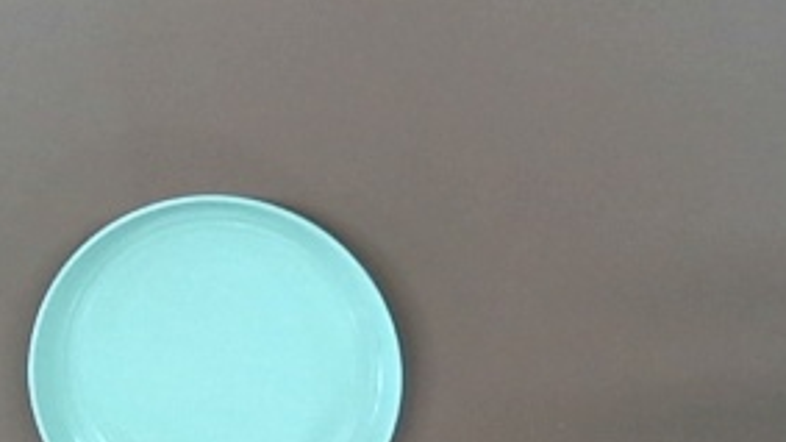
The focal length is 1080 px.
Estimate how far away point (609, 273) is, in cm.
58.5
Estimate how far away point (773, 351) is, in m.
0.59
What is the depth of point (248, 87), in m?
0.57
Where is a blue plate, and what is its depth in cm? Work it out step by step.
Location: (212, 368)
Edges: (29, 375), (401, 375)
Apparent span = 401 - 29 = 372 px
Physical span ≈ 19.9 cm
Depth = focal length * physical span / apparent span = 1080 * 19.9 / 372 = 57.8 cm
